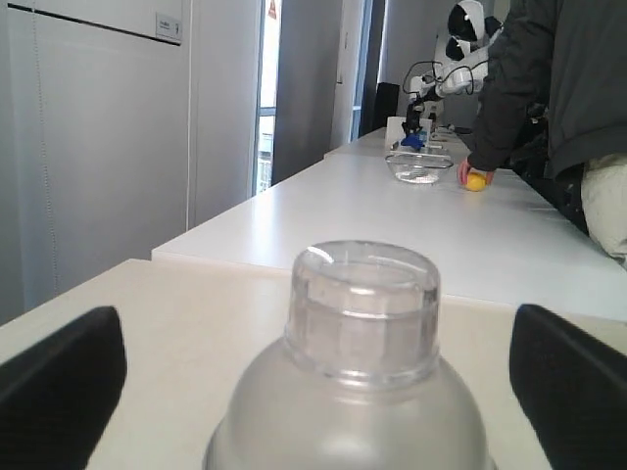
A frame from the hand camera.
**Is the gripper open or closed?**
It is open.

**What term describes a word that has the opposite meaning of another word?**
Such a word is called an antonym.

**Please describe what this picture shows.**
A translucent, bottle-like object stands in front of the camera between two dark gripper fingers, with pale tables, a clear bowl, a person in dark clothing and a white and black robot arm beyond it.

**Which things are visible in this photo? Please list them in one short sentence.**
The photo shows a translucent rounded object with a clear top, pale tables, a clear bowl, a person in dark clothing, a robot arm, and two dark gripper fingers.

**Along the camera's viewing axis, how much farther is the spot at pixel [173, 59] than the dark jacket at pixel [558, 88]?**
It's 21.8 in farther away.

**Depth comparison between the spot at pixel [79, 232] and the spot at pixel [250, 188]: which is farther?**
That's the spot at pixel [250, 188].

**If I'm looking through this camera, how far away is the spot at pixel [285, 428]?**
Estimated at 4.8 in.

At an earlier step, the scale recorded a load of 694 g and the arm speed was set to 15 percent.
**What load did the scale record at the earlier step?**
694 g

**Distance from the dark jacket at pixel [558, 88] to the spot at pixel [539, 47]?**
7.5 in

